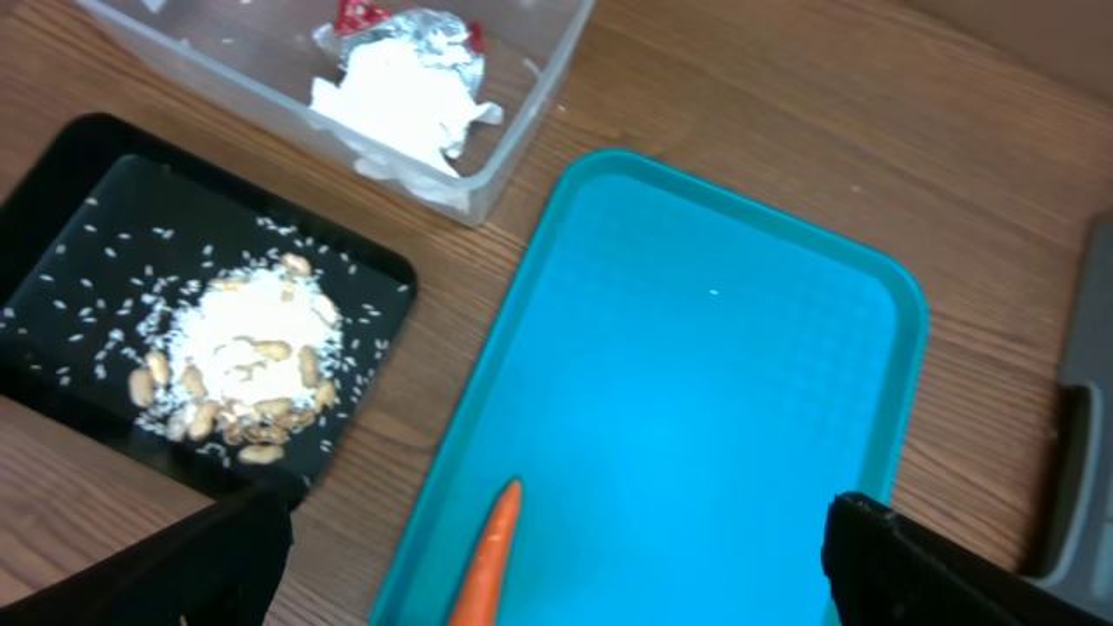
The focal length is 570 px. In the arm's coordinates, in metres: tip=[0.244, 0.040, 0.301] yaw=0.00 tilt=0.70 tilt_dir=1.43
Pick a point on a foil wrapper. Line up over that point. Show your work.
Foil wrapper: pixel (426, 26)
Going straight down, the gripper lands at: (504, 467)
Gap right in the picture ≈ -0.066 m
Gap up in the picture ≈ 0.305 m
Picture right, in the arm's axes = (cos(yaw), sin(yaw)) = (cos(0.00), sin(0.00)) = (1.000, 0.000)
Picture up, in the arm's axes = (-sin(yaw), cos(yaw)) = (0.000, 1.000)
Move = gap right × picture right + gap up × picture up = -0.066 × (1.000, 0.000) + 0.305 × (0.000, 1.000) = (-0.066, 0.305) m
New position = tip + move = (0.244, 0.040) + (-0.066, 0.305) = (0.178, 0.345) m
Length of the move = √((-0.066)² + 0.305²) = 0.312 m
Already lined up (within 0.02 m)? 0.312 ≥ 0.02, so no
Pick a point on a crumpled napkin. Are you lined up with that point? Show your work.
Crumpled napkin: pixel (409, 96)
Going straight down, the gripper lands at: (504, 467)
Gap right in the picture ≈ -0.078 m
Gap up in the picture ≈ 0.260 m
Picture right, in the arm's axes = (cos(yaw), sin(yaw)) = (cos(0.00), sin(0.00)) = (1.000, 0.000)
Picture up, in the arm's axes = (-sin(yaw), cos(yaw)) = (0.000, 1.000)
Move = gap right × picture right + gap up × picture up = -0.078 × (1.000, 0.000) + 0.260 × (0.000, 1.000) = (-0.078, 0.260) m
New position = tip + move = (0.244, 0.040) + (-0.078, 0.260) = (0.166, 0.300) m
Length of the move = √((-0.078)² + 0.260²) = 0.271 m
Lined up (within 0.02 m)? 0.271 ≥ 0.02, so no
